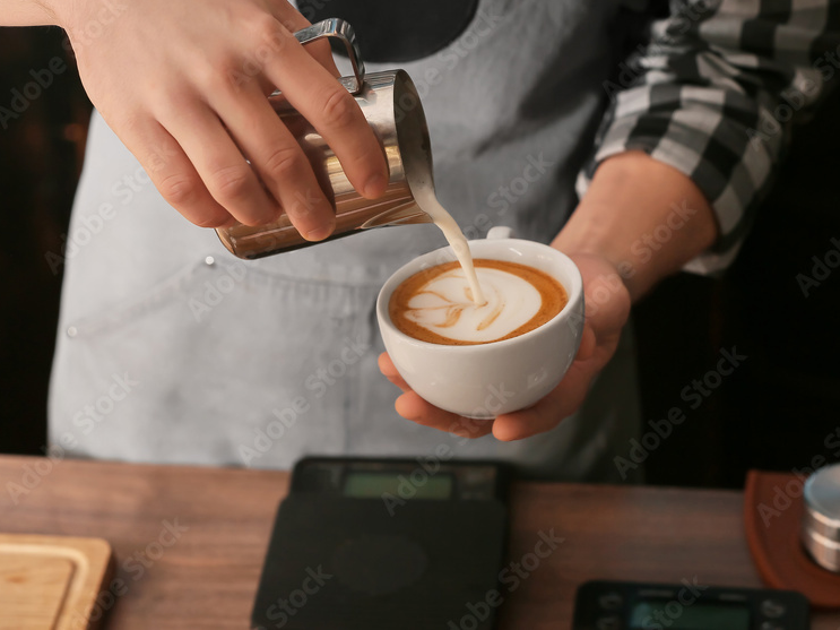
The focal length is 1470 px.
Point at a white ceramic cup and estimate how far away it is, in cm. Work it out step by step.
Pixel: (494, 360)
Endpoints: (406, 380), (582, 294)
Size in the image = √((582 - 406)² + (380 - 294)²) = 196 px
Physical size ≈ 9.5 cm
Depth = focal length · physical size / size in the image = 1470 · 9.5 / 196 = 71.2 cm
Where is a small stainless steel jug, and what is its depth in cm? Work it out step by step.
Pixel: (389, 129)
Endpoints: (294, 249), (405, 72)
Size in the image = √((405 - 294)² + (249 - 72)²) = 209 px
Physical size ≈ 9.4 cm
Depth = focal length · physical size / size in the image = 1470 · 9.4 / 209 = 66.1 cm
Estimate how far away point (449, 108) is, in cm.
92.2
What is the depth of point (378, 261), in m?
0.952
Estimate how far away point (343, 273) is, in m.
0.952
